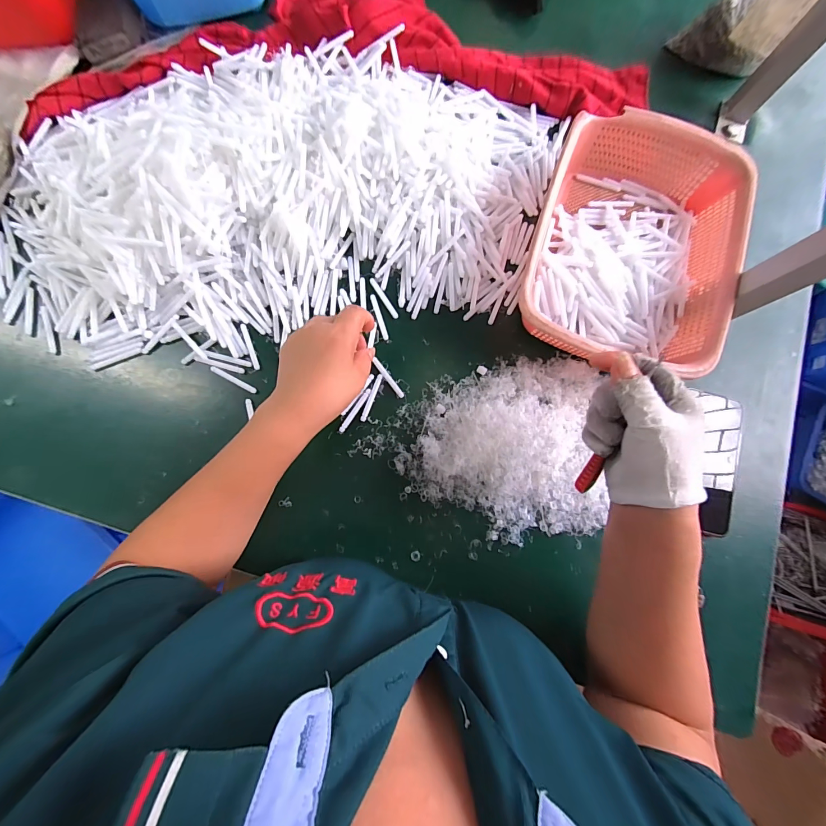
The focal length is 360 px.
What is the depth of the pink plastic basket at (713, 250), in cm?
42.0
